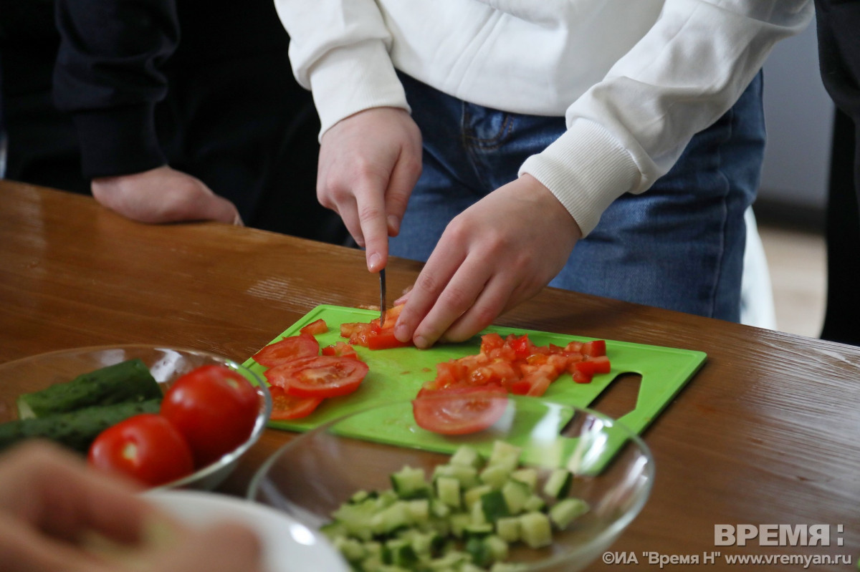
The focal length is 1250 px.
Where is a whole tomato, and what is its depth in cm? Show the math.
Location: (142, 450)
Edges: (90, 445), (192, 457)
Size in the image = √((192 - 90)² + (457 - 445)²) = 103 px
True size ≈ 5.5 cm
Distance from the camera = focal length × true size / size in the image = 1250 × 5.5 / 103 = 66.7 cm
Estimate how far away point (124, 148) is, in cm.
123.3
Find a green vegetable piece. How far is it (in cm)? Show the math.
Location: (92, 390)
Edges: (18, 407), (154, 378)
Size in the image = √((154 - 18)² + (407 - 378)²) = 139 px
True size ≈ 8.3 cm
Distance from the camera = focal length × true size / size in the image = 1250 × 8.3 / 139 = 74.6 cm
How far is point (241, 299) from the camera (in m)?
0.987
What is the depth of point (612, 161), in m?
0.928
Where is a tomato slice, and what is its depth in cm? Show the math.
Location: (319, 376)
Edges: (266, 378), (366, 374)
Size in the image = √((366 - 266)² + (378 - 374)²) = 100 px
True size ≈ 6.7 cm
Distance from the camera = focal length × true size / size in the image = 1250 × 6.7 / 100 = 83.8 cm
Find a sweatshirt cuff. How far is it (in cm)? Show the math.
Location: (585, 171)
Edges: (533, 154), (629, 190)
Size in the image = √((629 - 533)² + (190 - 154)²) = 103 px
True size ≈ 7.6 cm
Distance from the camera = focal length × true size / size in the image = 1250 × 7.6 / 103 = 92.2 cm
